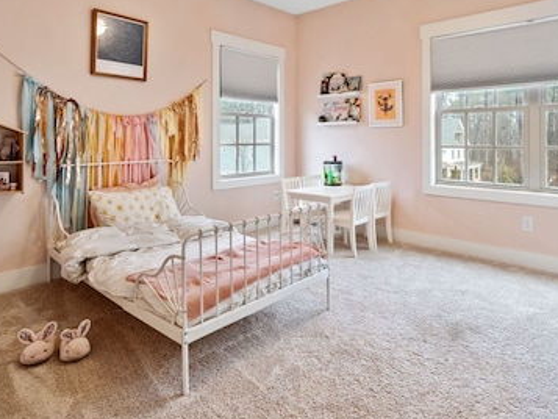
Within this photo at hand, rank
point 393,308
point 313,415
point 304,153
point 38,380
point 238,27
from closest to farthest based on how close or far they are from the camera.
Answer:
point 313,415
point 38,380
point 393,308
point 238,27
point 304,153

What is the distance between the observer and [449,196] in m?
3.76

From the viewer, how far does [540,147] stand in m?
3.15

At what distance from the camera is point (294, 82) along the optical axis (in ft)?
16.3

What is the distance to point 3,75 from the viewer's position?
302cm

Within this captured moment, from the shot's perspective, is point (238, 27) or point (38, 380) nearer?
point (38, 380)

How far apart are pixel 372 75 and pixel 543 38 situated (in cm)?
176

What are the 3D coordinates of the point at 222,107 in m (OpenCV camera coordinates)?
(-0.61, -1.18, 4.34)

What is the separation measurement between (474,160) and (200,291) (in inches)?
119

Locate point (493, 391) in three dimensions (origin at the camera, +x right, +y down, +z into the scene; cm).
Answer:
(102, 84, 180)

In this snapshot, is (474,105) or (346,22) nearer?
(474,105)

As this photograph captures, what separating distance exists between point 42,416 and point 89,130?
89.5 inches

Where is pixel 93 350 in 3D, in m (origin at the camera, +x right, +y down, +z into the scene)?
(-0.99, 0.75, 2.39)

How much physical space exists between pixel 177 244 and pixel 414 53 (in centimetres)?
302

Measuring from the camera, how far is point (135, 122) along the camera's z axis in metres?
3.67

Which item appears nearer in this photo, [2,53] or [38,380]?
[38,380]

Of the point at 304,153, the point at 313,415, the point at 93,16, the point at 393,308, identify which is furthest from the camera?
the point at 304,153

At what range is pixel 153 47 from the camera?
3.72m

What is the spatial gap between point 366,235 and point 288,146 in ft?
5.11

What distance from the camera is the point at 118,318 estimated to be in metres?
2.78

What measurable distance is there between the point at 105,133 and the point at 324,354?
8.67ft

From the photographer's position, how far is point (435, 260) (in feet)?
11.8

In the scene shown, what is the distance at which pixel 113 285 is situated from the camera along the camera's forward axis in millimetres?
2402
